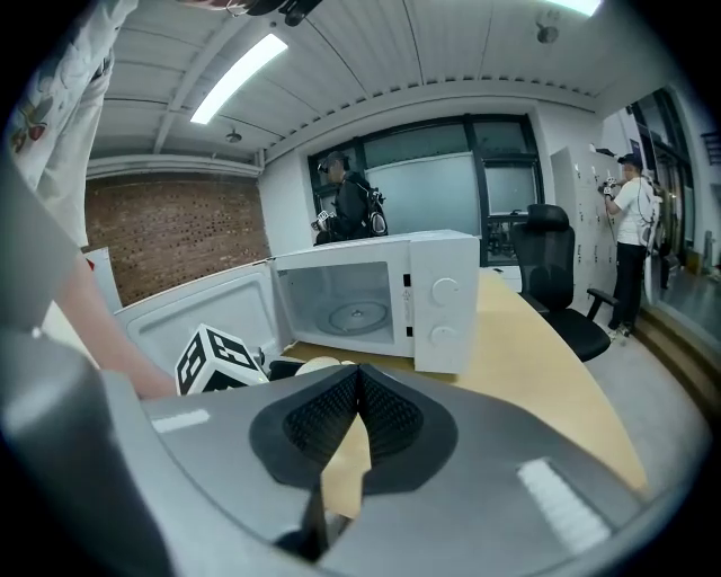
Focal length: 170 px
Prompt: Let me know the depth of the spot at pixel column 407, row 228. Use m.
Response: Approximately 2.348 m

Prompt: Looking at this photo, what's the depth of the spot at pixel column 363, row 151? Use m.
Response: Approximately 2.227 m

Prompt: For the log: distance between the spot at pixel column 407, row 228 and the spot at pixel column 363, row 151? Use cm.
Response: Approximately 139.2 cm

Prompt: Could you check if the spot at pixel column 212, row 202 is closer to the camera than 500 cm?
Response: Yes

